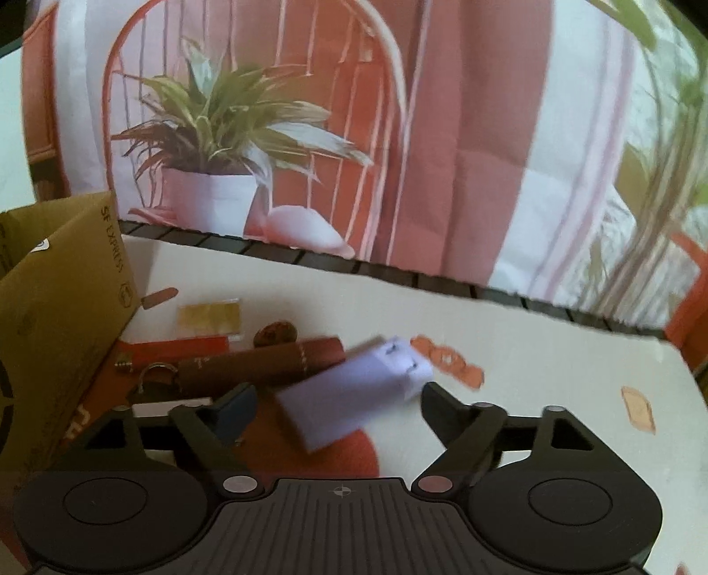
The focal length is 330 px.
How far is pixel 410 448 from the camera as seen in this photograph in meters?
0.17

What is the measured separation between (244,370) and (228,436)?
0.256 feet

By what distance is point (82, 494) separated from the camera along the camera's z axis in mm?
37

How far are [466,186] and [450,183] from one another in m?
0.01

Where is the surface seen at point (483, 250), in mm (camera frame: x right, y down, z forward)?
(129, -38, 312)

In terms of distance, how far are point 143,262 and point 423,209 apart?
29.0cm

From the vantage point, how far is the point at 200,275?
0.940 feet

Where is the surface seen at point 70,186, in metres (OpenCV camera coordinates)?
(-0.476, -0.183, 0.390)

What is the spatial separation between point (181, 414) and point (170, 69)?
375mm

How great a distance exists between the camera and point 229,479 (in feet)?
0.18

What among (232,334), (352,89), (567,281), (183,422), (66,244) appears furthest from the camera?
(567,281)

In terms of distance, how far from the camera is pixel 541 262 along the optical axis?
11.80 inches

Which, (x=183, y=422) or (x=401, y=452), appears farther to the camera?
(x=401, y=452)

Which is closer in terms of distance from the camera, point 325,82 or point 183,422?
point 183,422

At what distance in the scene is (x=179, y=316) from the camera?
23.5 centimetres

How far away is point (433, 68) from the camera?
229mm

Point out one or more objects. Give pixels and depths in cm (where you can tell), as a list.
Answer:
- box (57, 301): 13.6 cm
- lilac plastic case (354, 390): 17.5 cm
- white card (172, 405)
- brown tube (261, 365): 18.0 cm
- metal ring (154, 374)
- gold packet (210, 317): 23.8 cm

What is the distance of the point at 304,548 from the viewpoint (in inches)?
1.49
